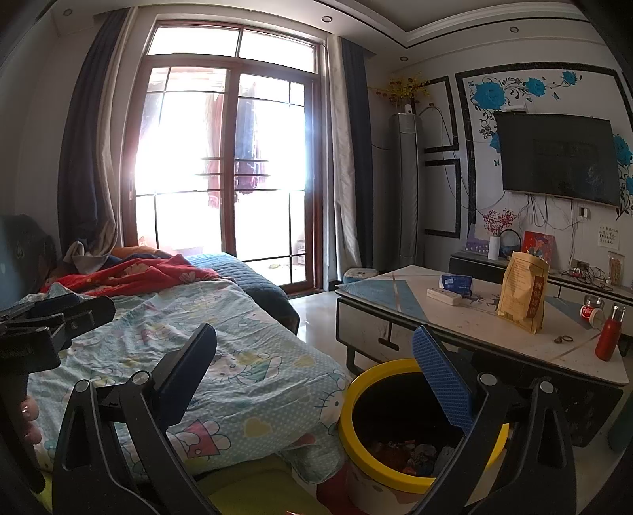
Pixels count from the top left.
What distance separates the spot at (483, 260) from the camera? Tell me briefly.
Around 161.0 centimetres.
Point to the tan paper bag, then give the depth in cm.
(522, 293), 58.1 centimetres
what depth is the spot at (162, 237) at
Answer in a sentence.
It's roughly 158.4 centimetres from the lens.
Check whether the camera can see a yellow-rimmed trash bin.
Yes
